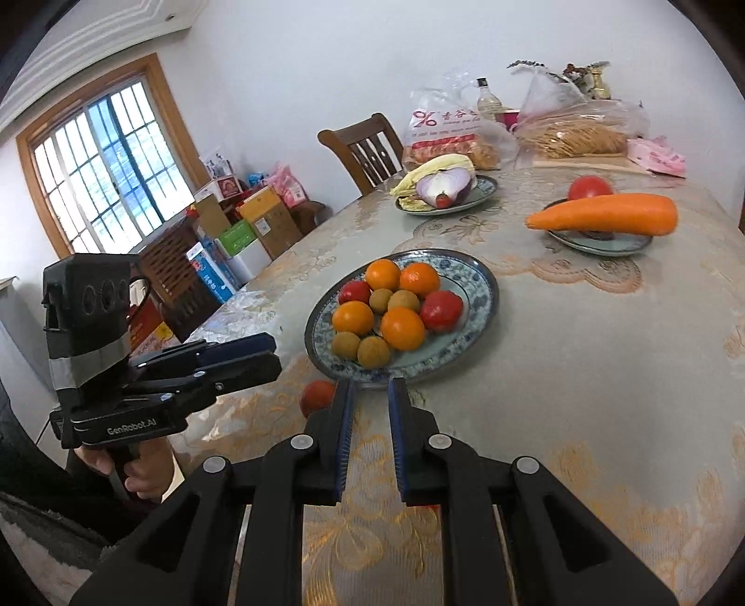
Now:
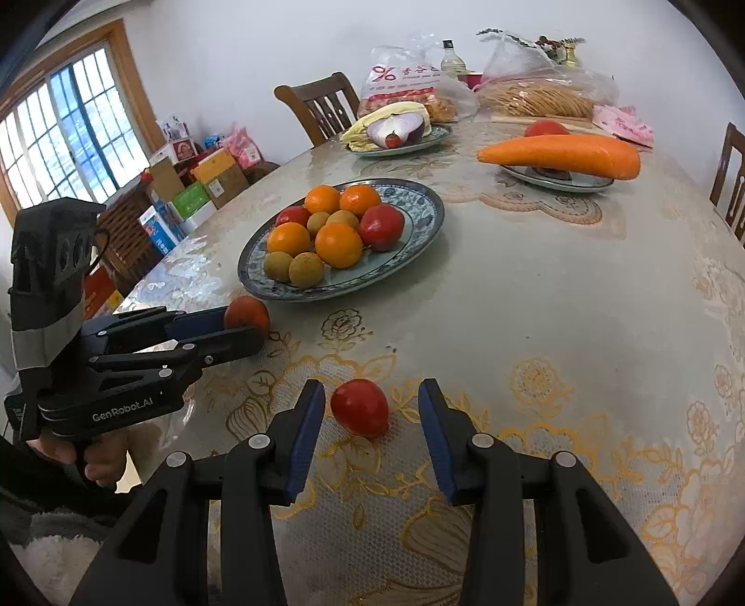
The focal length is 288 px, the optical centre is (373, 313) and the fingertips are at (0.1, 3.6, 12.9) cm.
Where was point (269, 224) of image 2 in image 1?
[331, 293]
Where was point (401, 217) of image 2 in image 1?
[460, 302]
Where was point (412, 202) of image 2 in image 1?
[467, 277]
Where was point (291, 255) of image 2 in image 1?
[358, 336]
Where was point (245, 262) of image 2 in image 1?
[311, 335]
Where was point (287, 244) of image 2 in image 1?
[353, 324]
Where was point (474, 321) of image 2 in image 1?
[523, 406]
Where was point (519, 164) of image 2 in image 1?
[566, 229]
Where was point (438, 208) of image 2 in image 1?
[492, 288]
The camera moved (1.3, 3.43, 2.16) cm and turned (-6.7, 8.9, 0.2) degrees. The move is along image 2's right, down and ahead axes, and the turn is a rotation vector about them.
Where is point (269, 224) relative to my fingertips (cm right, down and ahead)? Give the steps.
Same point in image 1: (331, 293)
Lens distortion: too large to triangulate
Depth: about 26.4 cm
Right of the camera: about -10.3 cm
Down from the camera: about -8.9 cm
Offset = (right, down, depth) - fingertips = (-10.3, -8.9, 26.4) - (0.1, 3.6, 12.9) = (-10.4, -12.5, 13.5) cm
Between the fingers? no
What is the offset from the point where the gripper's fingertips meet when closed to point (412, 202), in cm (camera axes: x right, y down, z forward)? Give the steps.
Same point in image 1: (467, 277)
Lens distortion: too large to triangulate
Depth: about 23.9 cm
Right of the camera: about 3.5 cm
Down from the camera: about -9.8 cm
Offset = (right, down, depth) - fingertips = (3.5, -9.8, 23.9) - (0.1, 3.6, 12.9) = (3.4, -13.4, 11.0) cm
Between the fingers? no
